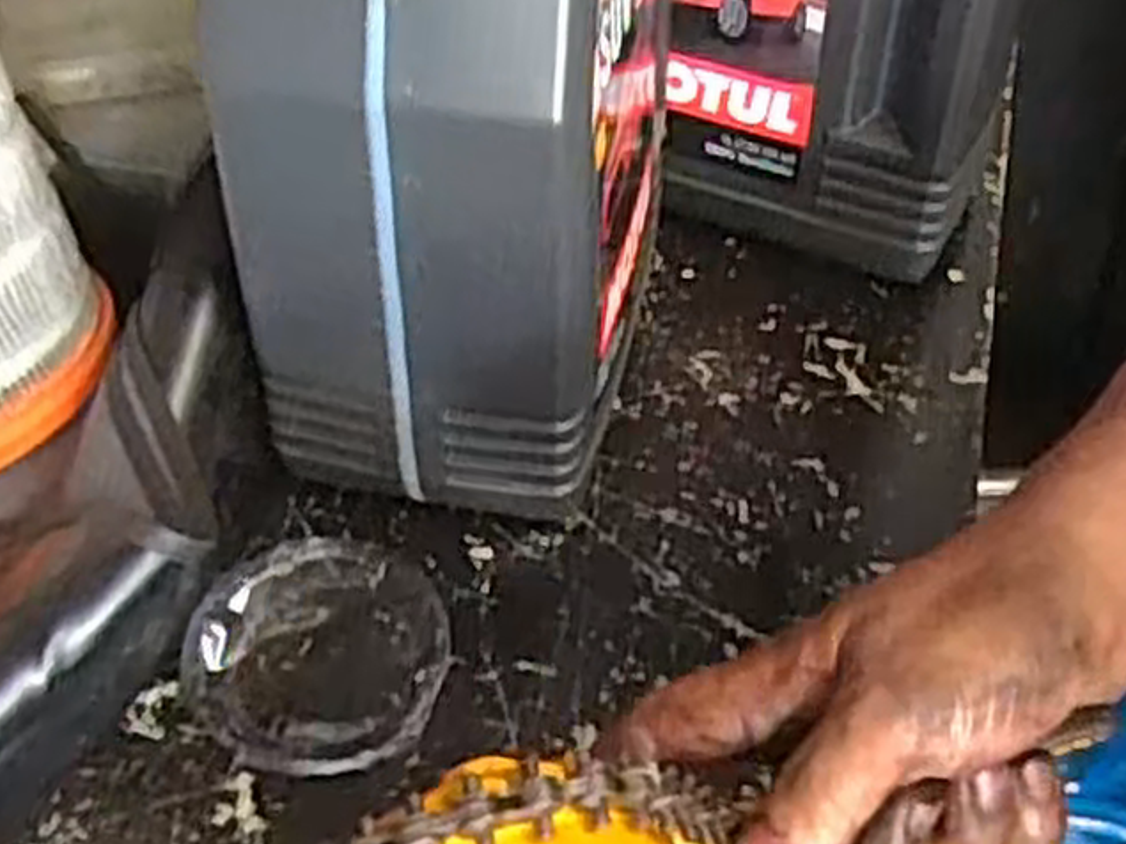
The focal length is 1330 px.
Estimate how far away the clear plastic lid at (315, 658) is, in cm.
50.4
